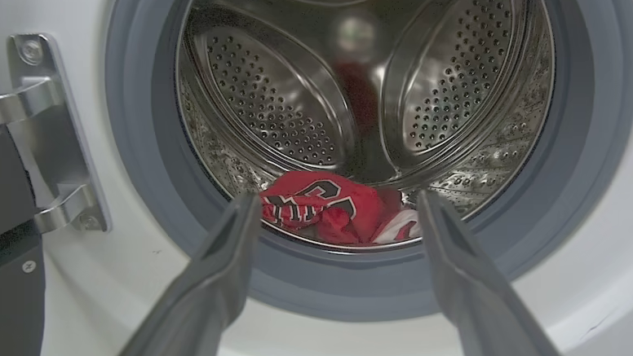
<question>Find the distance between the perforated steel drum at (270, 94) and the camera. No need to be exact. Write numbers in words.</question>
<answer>Six hundred sixty-two millimetres.</answer>
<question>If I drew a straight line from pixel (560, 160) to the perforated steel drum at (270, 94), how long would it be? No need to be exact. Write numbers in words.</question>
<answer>Four hundred seventy-two millimetres.</answer>
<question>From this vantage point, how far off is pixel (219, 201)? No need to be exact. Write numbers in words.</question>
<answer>Three hundred seventy-five millimetres.</answer>
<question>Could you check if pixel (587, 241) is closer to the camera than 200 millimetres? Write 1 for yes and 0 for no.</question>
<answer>0</answer>
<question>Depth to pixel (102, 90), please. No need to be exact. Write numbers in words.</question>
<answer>Two hundred sixty-eight millimetres.</answer>
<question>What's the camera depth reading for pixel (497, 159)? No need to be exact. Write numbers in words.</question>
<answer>Five hundred eighty-four millimetres.</answer>
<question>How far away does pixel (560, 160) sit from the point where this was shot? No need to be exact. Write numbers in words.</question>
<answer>Two hundred eighty-four millimetres.</answer>
